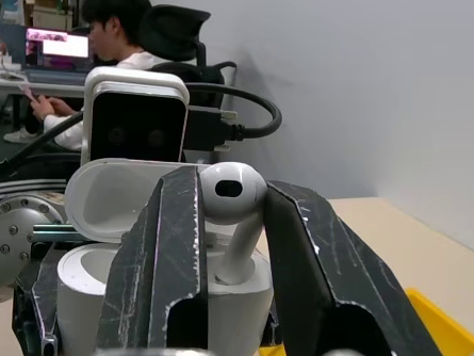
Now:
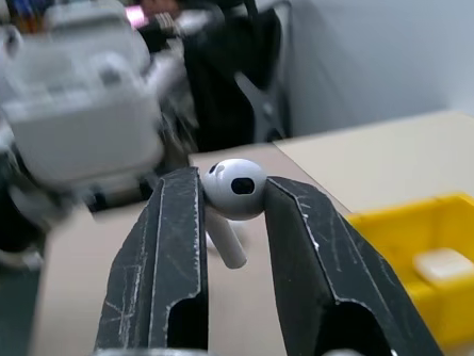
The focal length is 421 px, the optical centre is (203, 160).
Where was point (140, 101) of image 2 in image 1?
moved
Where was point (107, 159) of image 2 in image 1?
hidden
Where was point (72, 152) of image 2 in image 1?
hidden
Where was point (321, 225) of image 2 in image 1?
on the gripper
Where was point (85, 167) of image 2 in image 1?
hidden
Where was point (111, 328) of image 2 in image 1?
on the gripper
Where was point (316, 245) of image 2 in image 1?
on the gripper
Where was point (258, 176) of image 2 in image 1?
on the gripper
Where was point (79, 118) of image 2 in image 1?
hidden
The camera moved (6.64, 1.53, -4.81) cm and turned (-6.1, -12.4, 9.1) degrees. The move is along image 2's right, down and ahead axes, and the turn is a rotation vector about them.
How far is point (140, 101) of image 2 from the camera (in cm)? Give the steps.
Match in image 1: it moved, so can't triangulate
Depth by eye ≈ 16.6 cm
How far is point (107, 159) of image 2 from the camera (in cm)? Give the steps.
Match in image 1: hidden, so can't triangulate
Depth by eye ≈ 16.8 cm
